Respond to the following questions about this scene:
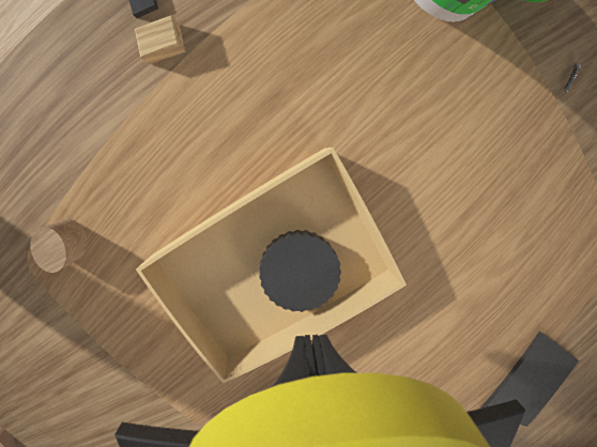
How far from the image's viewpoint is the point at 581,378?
0.859 ft

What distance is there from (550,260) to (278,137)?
0.23m

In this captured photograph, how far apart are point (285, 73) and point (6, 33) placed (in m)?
1.40

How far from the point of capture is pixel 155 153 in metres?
0.19

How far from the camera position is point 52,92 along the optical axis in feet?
0.58

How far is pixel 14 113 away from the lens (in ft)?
0.58

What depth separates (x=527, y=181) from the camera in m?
0.21

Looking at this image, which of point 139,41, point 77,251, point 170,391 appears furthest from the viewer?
point 170,391

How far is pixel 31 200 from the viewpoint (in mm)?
190

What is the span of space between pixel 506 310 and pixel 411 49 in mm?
201

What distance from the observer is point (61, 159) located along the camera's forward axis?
18.7 cm

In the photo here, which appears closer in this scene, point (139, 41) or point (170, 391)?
point (139, 41)

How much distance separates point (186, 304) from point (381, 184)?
0.463 feet

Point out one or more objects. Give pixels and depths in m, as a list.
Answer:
- tray [233,250]: 0.203 m
- block [159,40]: 0.163 m
- tile [535,378]: 0.244 m
- cylinder [58,245]: 0.170 m
- bolt [571,77]: 0.195 m
- cap [300,271]: 0.195 m

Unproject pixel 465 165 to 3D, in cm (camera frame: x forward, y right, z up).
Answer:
(20.6, 10.9, 3.8)

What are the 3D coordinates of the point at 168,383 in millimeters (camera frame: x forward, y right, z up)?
(223, -94, -117)

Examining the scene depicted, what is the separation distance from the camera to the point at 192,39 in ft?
0.59

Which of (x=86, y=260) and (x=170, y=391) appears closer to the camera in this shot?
(x=86, y=260)
